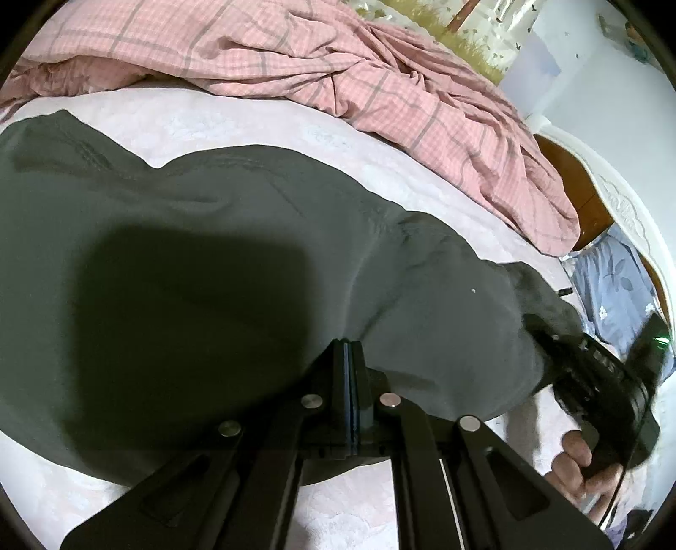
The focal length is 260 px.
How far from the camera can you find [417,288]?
0.501ft

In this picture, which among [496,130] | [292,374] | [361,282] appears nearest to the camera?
[292,374]

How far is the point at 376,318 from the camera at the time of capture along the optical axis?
138mm

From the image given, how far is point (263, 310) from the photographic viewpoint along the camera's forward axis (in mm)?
107

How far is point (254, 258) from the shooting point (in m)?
0.113

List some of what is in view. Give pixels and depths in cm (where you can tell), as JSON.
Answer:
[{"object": "white bed sheet", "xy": [254, 119], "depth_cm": 25.4}, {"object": "rumpled pink checked quilt", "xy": [380, 76], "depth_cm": 34.0}, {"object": "large dark grey-green garment", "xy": [211, 275]}]

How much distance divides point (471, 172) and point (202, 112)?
455 millimetres

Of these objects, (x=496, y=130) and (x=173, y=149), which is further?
(x=496, y=130)

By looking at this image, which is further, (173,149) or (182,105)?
(182,105)

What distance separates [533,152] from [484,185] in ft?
1.315

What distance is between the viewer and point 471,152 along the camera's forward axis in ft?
1.276

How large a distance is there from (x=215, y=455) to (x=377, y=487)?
0.101 metres

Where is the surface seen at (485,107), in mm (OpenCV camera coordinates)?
(365, -429, 449)

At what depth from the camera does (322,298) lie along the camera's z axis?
0.124 metres

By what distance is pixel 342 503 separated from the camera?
0.096m

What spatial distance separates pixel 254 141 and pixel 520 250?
552 millimetres

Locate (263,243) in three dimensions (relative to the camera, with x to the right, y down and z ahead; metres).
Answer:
(-0.034, -0.019, 0.118)

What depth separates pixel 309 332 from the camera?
113mm
